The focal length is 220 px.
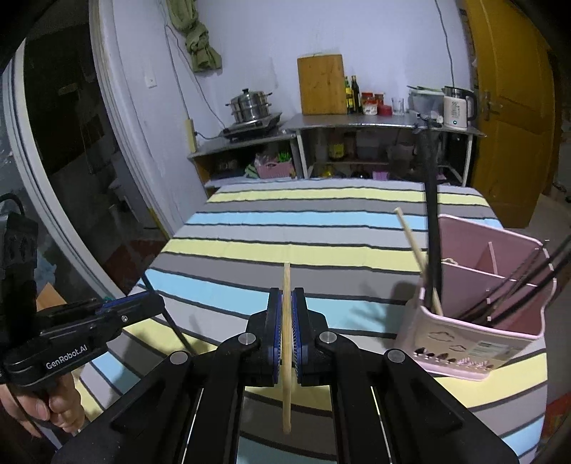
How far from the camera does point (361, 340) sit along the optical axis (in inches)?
9.16

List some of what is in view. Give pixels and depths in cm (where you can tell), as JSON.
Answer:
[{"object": "striped tabletop", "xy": [285, 228], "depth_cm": 43.0}, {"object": "pale wooden chopstick", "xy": [286, 343]}, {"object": "pink plastic compartmented utensil holder", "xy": [474, 343]}]

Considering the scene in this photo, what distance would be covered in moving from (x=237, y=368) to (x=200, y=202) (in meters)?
1.57

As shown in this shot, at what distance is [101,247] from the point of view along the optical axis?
203.2 cm

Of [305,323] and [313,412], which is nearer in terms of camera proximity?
[305,323]

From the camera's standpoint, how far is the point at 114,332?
10.2cm

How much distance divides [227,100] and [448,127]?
1.52 meters

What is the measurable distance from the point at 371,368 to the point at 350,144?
1.51 metres

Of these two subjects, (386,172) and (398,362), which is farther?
(386,172)

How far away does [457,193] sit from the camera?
412mm

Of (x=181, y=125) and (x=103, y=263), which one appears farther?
(x=103, y=263)

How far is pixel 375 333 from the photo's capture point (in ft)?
0.77

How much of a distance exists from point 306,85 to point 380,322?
1509 millimetres

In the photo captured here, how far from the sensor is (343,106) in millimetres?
1209

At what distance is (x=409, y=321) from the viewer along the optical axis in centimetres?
18.7

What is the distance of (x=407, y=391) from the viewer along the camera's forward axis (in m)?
0.05

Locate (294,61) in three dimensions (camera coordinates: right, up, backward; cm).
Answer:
(7.4, 122.1, -115.1)

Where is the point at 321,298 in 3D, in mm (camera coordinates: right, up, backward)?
(51, -82, -294)
